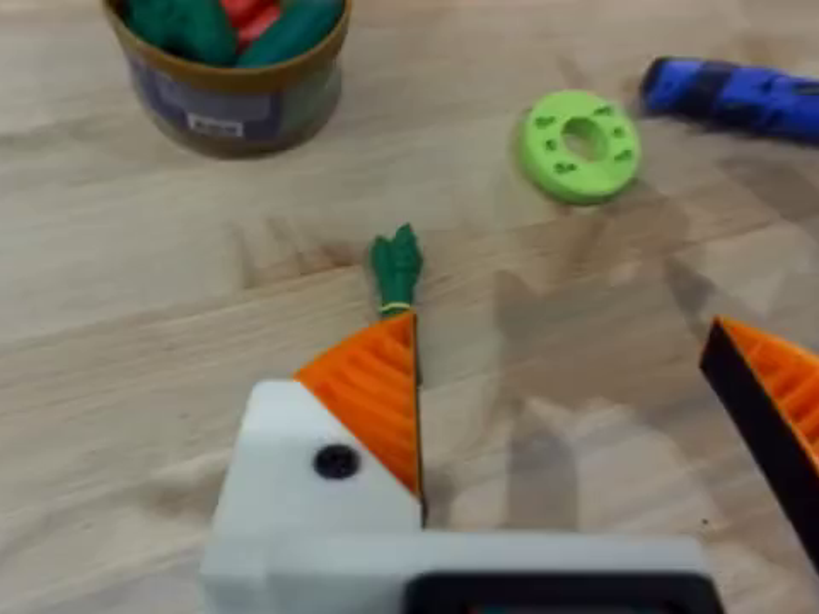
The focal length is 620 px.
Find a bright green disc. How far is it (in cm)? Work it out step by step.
Position in the image: (572, 116)
Edge pixels: (521, 128), (637, 167)
Apparent span = sqrt((637 - 521)^2 + (167 - 128)^2) = 122 px
True span ≈ 9.1 cm
Depth = focal length * true span / apparent span = 620 * 9.1 / 122 = 46.2 cm
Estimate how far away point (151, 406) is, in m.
0.354
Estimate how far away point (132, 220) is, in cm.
38.5
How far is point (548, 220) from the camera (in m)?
0.448
